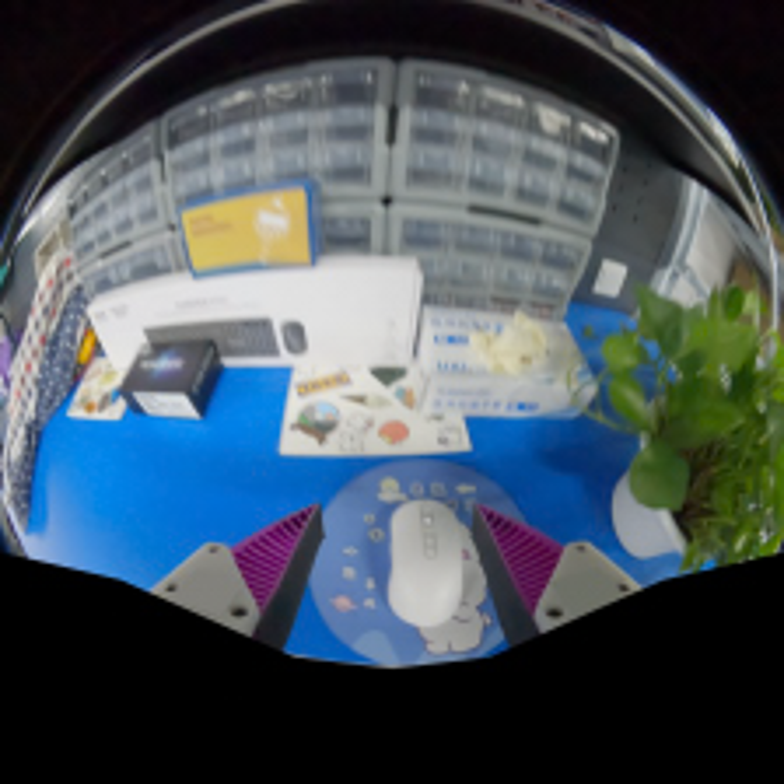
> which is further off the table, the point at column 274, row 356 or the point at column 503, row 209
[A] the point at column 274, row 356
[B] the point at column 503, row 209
B
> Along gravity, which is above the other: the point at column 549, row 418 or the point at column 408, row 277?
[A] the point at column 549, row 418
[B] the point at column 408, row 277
B
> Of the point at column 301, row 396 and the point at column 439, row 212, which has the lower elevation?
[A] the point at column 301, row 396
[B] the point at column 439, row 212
A
